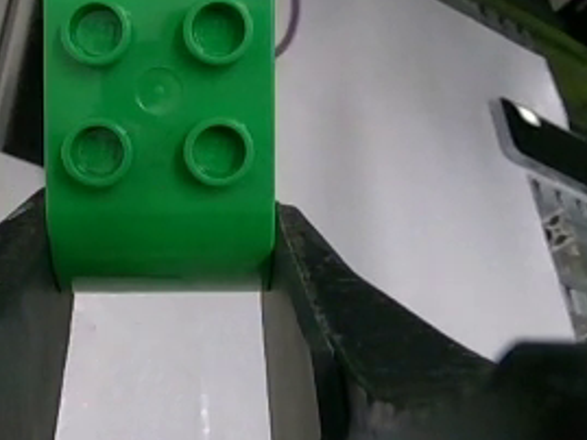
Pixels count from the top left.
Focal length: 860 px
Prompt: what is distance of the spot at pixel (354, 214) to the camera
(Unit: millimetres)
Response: 656 millimetres or so.

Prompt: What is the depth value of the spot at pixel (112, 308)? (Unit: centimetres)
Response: Roughly 47.6 centimetres.

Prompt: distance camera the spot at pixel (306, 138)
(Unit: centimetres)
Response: Looks like 66.9 centimetres.

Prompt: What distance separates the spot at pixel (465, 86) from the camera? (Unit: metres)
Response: Somewhere near 0.870 metres.

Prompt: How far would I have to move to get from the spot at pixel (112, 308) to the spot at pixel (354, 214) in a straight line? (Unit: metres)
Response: approx 0.238 metres

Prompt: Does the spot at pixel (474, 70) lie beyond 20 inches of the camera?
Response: yes

